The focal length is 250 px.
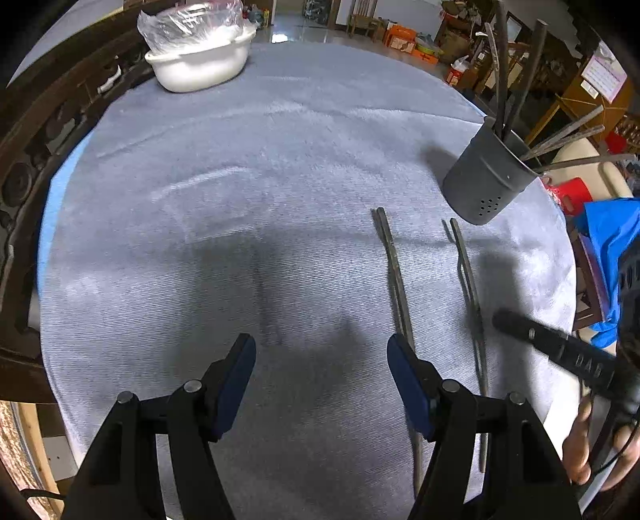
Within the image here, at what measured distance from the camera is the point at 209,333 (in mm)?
158

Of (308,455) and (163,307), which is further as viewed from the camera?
(163,307)

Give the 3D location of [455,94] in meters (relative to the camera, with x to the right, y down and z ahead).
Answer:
(0.344, -0.452, 0.417)

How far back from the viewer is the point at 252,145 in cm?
23.4

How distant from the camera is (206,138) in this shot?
231 mm

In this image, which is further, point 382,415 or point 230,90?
point 230,90

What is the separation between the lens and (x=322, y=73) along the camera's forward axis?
33.4 centimetres

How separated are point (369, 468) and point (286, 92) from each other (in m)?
0.443

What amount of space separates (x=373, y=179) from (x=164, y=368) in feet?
0.843

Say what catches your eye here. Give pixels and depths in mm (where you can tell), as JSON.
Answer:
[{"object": "tabletop", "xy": [240, 200], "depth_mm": 205}, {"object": "utensil holder", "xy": [486, 176], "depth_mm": 185}, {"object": "white bowl", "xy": [200, 66]}]

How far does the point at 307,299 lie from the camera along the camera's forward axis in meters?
0.179

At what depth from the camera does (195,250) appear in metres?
0.181

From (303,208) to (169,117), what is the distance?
25.2 cm

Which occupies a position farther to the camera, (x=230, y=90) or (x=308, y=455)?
(x=230, y=90)

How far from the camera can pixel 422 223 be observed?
22.8cm

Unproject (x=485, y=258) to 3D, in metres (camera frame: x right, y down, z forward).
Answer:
(0.183, -0.018, 0.223)

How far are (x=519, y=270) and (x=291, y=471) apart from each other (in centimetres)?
31.4

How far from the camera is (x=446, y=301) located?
19.5 cm
